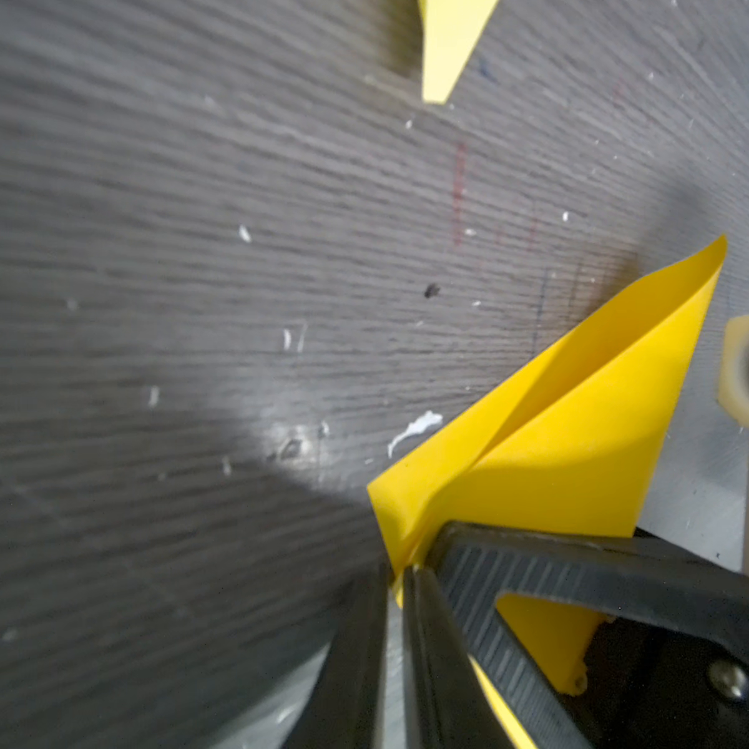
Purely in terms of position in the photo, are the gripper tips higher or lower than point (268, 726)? In the photo, the gripper tips appear higher than point (268, 726).
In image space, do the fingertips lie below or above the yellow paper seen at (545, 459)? In the picture, the fingertips are below the yellow paper seen at (545, 459).
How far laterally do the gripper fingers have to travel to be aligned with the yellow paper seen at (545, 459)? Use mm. Probably 41 mm right.
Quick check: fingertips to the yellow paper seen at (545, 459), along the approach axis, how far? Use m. The yellow paper seen at (545, 459) is 0.023 m ahead.
